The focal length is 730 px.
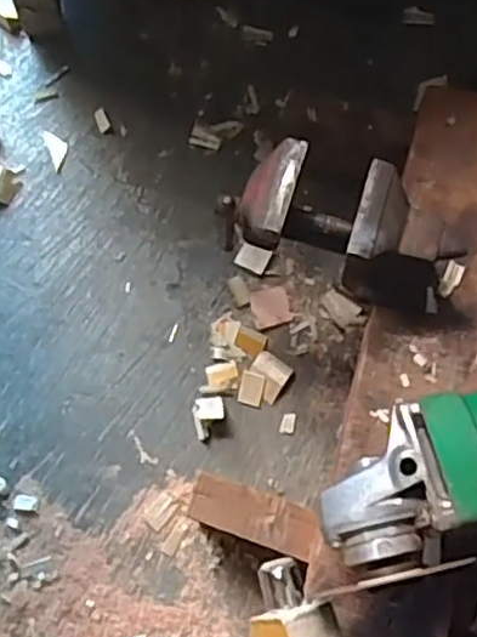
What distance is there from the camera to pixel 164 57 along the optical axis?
657mm

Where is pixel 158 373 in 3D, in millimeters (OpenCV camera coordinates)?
(-63, 42, 575)

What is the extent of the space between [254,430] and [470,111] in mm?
282

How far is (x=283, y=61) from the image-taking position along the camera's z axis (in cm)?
64.9

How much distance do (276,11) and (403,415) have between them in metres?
0.446

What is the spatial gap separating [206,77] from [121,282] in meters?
0.210

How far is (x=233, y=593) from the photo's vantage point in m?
0.531

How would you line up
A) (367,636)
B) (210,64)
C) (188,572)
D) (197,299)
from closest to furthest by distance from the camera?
(367,636), (188,572), (197,299), (210,64)

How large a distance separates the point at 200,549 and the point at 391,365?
19.7cm

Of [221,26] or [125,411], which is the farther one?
[221,26]

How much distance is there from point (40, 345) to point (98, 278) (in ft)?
0.232

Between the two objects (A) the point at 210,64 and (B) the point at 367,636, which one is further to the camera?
(A) the point at 210,64

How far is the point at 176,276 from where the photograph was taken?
0.597m

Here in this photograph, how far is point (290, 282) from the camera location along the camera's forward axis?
591 millimetres

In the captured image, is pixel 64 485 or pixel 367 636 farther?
pixel 64 485

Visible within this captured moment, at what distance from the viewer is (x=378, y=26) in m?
0.665

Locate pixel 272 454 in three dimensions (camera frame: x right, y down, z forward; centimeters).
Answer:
(2.5, 10.0, 55.6)

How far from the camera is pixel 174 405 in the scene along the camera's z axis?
0.567 meters

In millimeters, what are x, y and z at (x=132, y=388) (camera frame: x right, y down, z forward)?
(-83, 54, 571)

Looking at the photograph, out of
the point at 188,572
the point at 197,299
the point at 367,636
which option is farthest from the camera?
the point at 197,299

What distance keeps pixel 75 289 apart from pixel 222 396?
14.9 centimetres

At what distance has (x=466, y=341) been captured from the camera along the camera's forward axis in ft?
1.529

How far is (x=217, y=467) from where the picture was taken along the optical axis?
1.809ft
